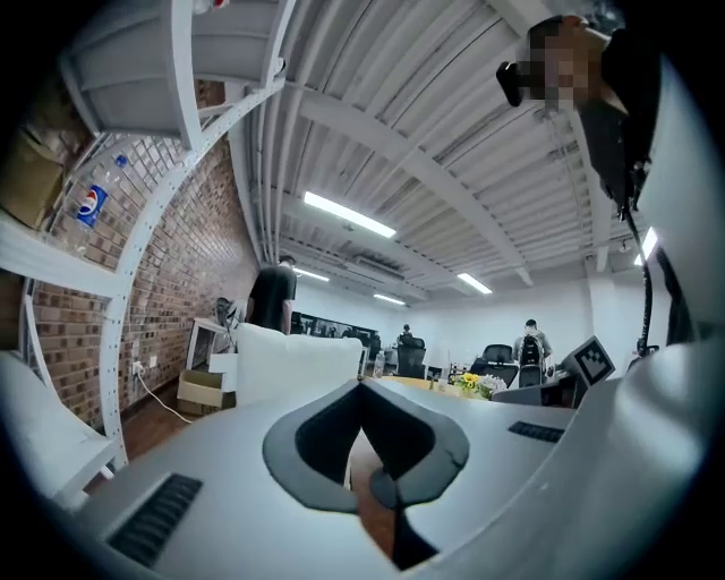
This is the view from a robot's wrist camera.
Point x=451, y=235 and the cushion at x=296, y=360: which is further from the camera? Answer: Point x=451, y=235.
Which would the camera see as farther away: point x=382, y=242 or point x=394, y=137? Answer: Point x=382, y=242.
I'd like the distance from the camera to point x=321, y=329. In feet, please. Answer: 14.2 ft.
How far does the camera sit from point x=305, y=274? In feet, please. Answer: 14.0 ft.
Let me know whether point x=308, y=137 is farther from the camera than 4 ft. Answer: Yes.
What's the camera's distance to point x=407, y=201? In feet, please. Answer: 7.6 ft.
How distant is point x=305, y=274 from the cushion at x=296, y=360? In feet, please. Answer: 13.4 ft.
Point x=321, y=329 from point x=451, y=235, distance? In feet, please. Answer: 12.1 ft.
